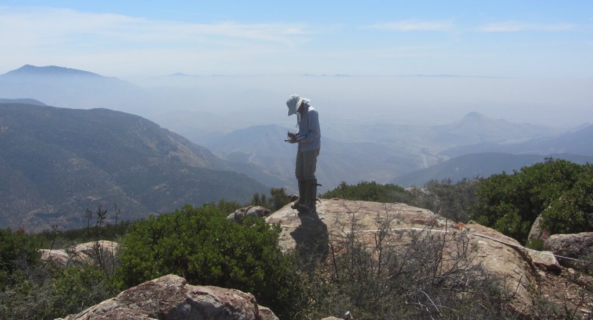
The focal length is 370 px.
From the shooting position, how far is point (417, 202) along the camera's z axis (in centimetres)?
1187

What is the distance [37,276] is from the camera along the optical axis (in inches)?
195

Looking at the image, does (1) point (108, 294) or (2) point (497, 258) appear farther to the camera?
(2) point (497, 258)

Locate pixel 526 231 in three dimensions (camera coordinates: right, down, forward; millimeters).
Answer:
(4703, 1453, 7621)

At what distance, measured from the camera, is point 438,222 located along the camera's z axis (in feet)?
23.5

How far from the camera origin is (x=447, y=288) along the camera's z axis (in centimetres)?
420

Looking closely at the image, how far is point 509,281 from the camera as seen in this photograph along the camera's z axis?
4.58 metres

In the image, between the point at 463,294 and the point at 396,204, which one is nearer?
the point at 463,294

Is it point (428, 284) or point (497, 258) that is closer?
point (428, 284)

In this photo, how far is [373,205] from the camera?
27.8 feet

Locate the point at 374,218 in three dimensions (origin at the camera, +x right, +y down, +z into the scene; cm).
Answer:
(146, 110, 695)

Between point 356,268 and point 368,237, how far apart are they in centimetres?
169

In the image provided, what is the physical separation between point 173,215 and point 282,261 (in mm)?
1544

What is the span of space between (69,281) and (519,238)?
797 centimetres

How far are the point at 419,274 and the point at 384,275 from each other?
0.39 m

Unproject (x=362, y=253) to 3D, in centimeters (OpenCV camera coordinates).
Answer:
(81, 114, 457)

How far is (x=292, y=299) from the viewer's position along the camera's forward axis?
4398 millimetres

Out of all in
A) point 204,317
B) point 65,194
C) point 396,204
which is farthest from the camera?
point 65,194

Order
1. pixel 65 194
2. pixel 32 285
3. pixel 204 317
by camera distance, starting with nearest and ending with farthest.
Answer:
1. pixel 204 317
2. pixel 32 285
3. pixel 65 194

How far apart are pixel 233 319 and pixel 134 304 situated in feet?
2.56

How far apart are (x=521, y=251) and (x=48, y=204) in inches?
3227

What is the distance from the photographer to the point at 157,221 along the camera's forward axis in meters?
4.64

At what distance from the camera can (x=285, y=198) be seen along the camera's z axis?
467 inches
